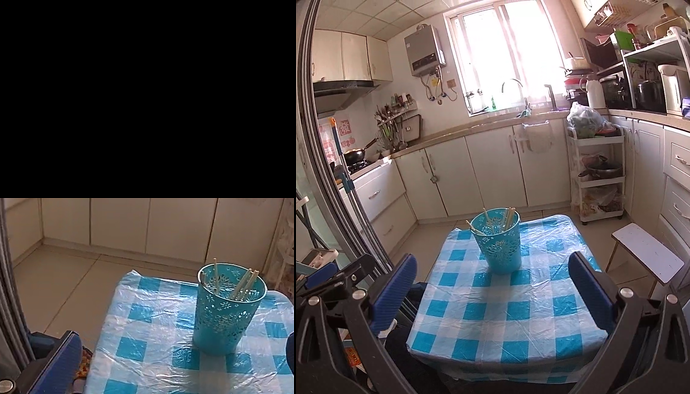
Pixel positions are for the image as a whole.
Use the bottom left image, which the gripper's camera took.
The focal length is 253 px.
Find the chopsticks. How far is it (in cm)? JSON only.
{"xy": [244, 282], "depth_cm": 50.4}
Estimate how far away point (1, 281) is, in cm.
40.4
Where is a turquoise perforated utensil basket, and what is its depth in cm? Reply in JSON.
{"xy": [228, 311], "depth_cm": 43.5}
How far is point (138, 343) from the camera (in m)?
0.506
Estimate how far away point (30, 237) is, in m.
1.428
